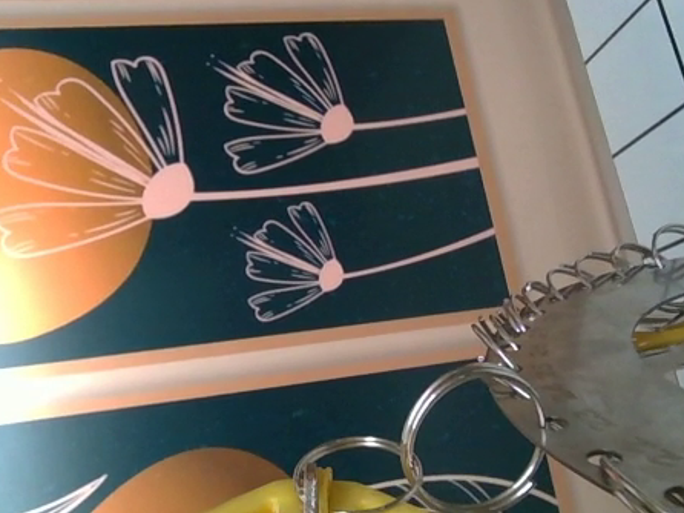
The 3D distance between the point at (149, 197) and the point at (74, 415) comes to 19.3 centimetres.
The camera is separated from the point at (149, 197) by 52.5 centimetres.
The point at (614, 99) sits 57.7 centimetres from the camera.
